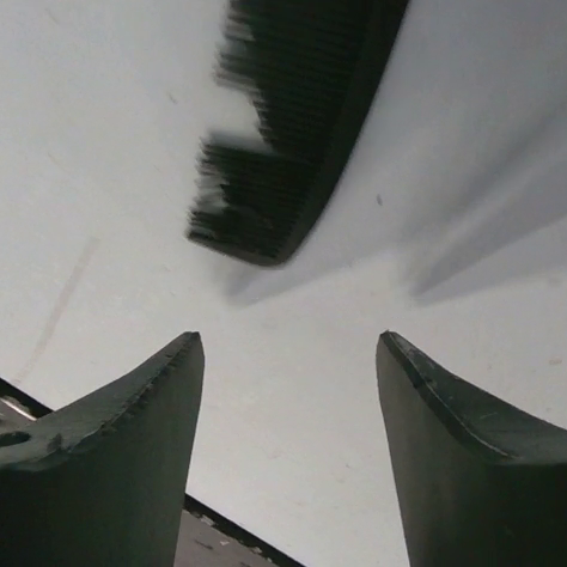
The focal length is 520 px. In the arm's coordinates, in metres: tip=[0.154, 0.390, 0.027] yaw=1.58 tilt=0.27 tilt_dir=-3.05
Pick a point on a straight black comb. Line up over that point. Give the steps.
Straight black comb: pixel (306, 52)
Spot straight below the gripper: (290, 313)
Error right in the image ≈ 0.004 m
Error up in the image ≈ 0.076 m
Image right, in the arm's axes = (cos(yaw), sin(yaw)) = (cos(1.58), sin(1.58)) = (-0.009, 1.000)
Image up, in the arm's axes = (-sin(yaw), cos(yaw)) = (-1.000, -0.009)
Move = error right × image right + error up × image up = 0.004 × (-0.009, 1.000) + 0.076 × (-1.000, -0.009) = (-0.076, 0.003) m
Target = tip + move = (0.154, 0.390) + (-0.076, 0.003) = (0.078, 0.393) m
Distance to move = √((-0.076)² + 0.003²) = 0.076 m
Lined up before moving (within 0.02 m)? 0.076 ≥ 0.02, so no
